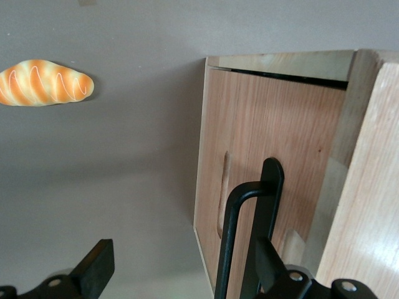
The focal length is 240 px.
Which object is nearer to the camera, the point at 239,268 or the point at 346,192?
the point at 346,192

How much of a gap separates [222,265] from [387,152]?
151 mm

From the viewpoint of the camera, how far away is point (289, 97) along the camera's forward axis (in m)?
0.17

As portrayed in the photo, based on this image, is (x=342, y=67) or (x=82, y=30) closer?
(x=342, y=67)

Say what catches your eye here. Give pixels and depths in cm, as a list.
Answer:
- top drawer [274, 136]: 18.6 cm
- roll [44, 83]: 32.8 cm

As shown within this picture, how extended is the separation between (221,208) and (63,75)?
0.937 ft

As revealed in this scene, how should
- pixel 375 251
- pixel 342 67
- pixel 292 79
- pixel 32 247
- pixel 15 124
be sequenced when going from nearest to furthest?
pixel 342 67 → pixel 375 251 → pixel 292 79 → pixel 15 124 → pixel 32 247

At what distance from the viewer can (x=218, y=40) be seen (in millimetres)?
390

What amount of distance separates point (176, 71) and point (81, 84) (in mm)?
143

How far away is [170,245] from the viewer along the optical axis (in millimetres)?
509

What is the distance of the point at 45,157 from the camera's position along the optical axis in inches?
15.52

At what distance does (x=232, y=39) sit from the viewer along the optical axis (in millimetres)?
395

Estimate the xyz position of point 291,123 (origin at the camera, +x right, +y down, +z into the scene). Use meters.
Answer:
(0.061, -0.021, 0.164)

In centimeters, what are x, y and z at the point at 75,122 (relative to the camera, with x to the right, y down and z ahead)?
(-20.3, -4.9, 38.6)

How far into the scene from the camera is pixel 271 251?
126 millimetres

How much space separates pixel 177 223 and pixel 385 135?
0.43m

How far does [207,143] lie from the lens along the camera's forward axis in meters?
0.39

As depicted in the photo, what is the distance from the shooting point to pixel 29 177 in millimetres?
400
